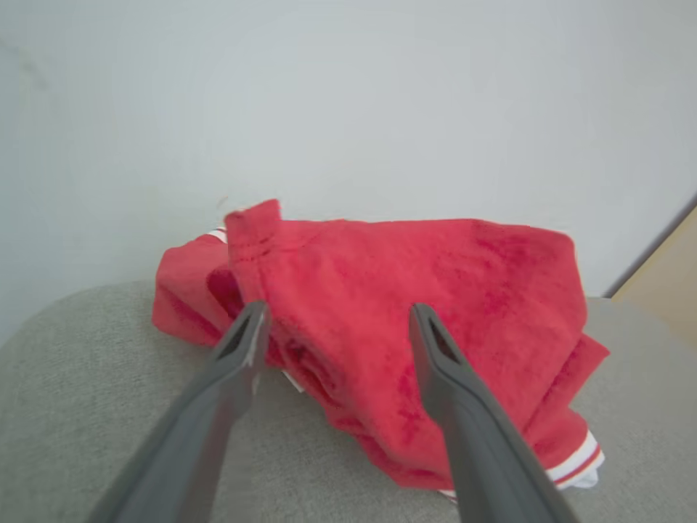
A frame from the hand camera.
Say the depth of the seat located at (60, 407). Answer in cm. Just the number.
16.1

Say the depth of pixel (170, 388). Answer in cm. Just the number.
16.9

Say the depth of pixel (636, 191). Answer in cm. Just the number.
62.6

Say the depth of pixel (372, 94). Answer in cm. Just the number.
36.8

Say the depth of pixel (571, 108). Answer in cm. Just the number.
46.1

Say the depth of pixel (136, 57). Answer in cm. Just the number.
27.8

